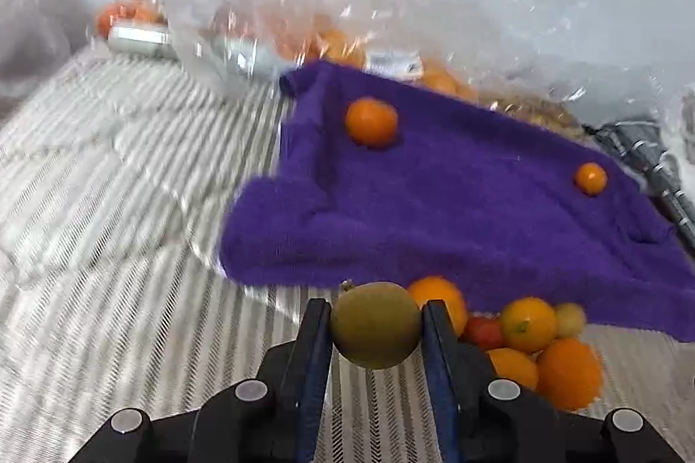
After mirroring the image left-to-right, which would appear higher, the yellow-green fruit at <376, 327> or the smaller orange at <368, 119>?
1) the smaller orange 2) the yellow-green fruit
1)
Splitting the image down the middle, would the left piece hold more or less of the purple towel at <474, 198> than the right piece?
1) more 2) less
2)
